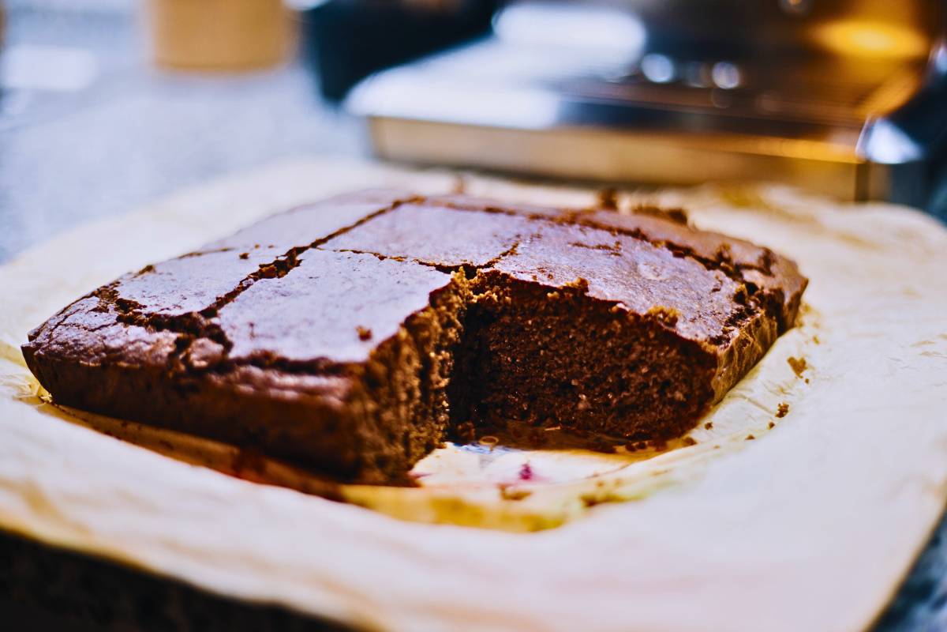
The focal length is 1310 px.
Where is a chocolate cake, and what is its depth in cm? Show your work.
Position in the image: (421, 327)
Edges: (23, 350), (795, 304)
Size in the image = √((795 − 23)² + (350 − 304)²) = 773 px
True size ≈ 26.0 cm
Distance from the camera = focal length × true size ÷ size in the image = 1310 × 26.0 ÷ 773 = 44.1 cm
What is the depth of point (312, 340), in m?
0.41
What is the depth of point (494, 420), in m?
0.47
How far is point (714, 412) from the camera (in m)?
0.44
